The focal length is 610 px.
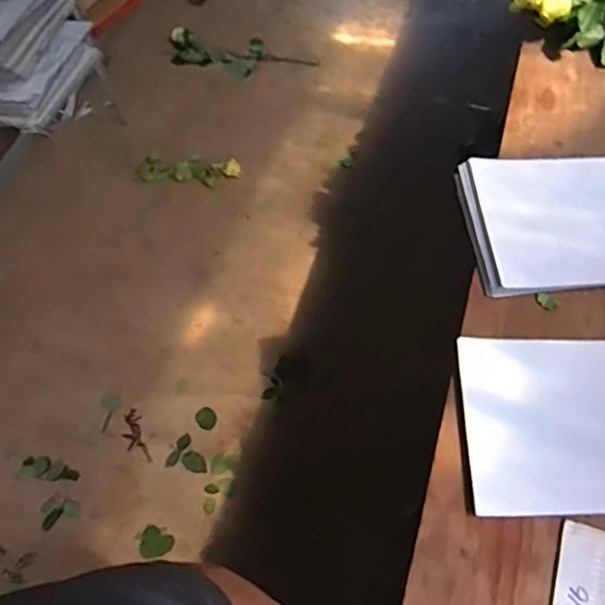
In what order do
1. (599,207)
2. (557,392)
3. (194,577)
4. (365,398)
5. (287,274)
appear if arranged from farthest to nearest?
(287,274) → (365,398) → (599,207) → (557,392) → (194,577)

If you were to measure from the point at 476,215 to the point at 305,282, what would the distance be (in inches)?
38.94

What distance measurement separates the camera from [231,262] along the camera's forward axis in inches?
72.03

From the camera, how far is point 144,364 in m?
1.678

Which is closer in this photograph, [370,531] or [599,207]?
[599,207]

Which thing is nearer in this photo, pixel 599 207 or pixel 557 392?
pixel 557 392

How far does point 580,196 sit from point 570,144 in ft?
0.480

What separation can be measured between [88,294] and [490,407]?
54.42 inches

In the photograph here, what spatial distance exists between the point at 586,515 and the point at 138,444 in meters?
1.192

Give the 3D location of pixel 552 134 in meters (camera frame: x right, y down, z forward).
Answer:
(0.392, -0.259, 0.919)

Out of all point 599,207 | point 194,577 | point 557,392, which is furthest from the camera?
point 599,207

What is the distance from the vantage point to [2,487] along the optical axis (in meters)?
1.555

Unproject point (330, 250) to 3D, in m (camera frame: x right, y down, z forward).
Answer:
(0.096, -0.147, 1.832)

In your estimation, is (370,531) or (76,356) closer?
(370,531)

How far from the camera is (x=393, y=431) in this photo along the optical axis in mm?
1498

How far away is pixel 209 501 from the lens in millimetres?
1444

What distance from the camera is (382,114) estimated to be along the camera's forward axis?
2087 mm

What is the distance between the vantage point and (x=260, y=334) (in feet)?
5.525

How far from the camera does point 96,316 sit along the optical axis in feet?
5.784

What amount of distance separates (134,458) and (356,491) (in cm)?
54.6

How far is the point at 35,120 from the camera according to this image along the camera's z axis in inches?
70.51

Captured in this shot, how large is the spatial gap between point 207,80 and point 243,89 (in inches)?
4.96

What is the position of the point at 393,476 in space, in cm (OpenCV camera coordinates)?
(23.0, 42.8, 144.4)
